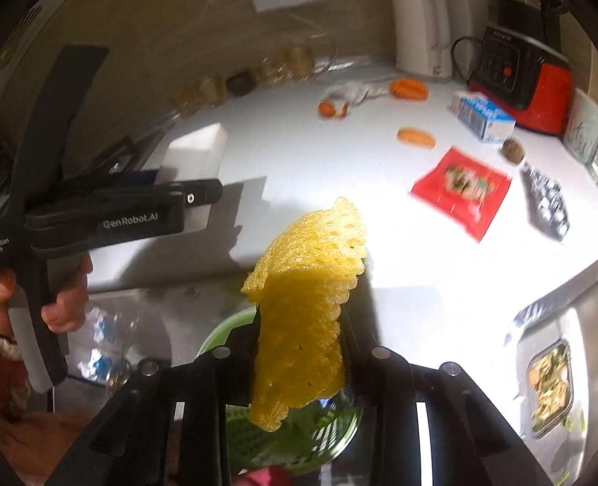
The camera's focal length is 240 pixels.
- What's the range from the camera to point [431, 380], in metres? Reply in plain English.
- That's 0.064 meters.
- How far is point [430, 217] from where the picture was taken, in metres? Reply in plain English.
- Point [430, 217] sits about 0.206 meters away.
- Tell me how far it is between point [293, 181] and point [123, 284]. Give it in metres. Reply in plain English.
- It comes to 0.273 meters.
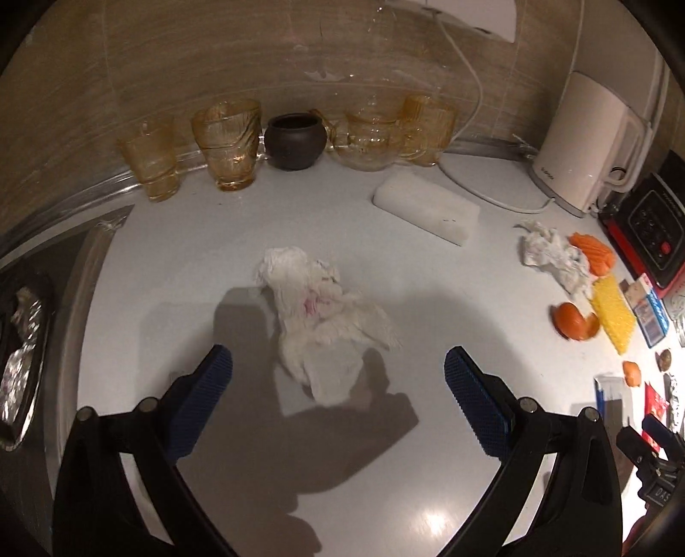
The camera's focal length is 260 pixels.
- What's the range from the camera to point [373, 351], in metres? Reply in plain English.
- That's 0.167 meters.
- How far is point [486, 301] from where the picture was taken, in metres? Reply in plain English.
- Point [486, 301] sits about 0.196 meters away.
- Tell me how far it is between point [422, 407] and point [398, 180]. Give it in metres. Reply in plain English.
- It comes to 0.217 meters.
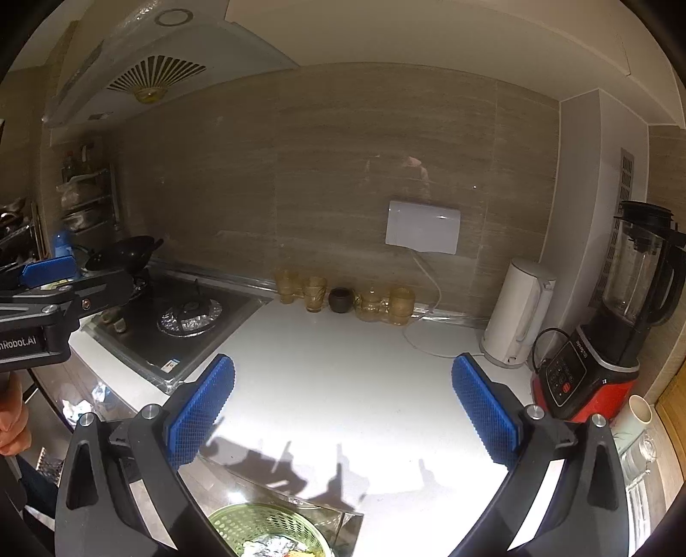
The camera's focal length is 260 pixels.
- What's the range from the camera to point [198, 369], in metres? Reply in plain English.
- That's 0.513 meters.
- How far is point [389, 69] from where the picture was taken, in metres? Reply in plain English.
- Point [389, 69] sits about 0.522 meters away.
- Tell me how far it is between point [505, 327] and point [558, 387]. Give it in metres. Reply in plain English.
- It comes to 0.208 meters.
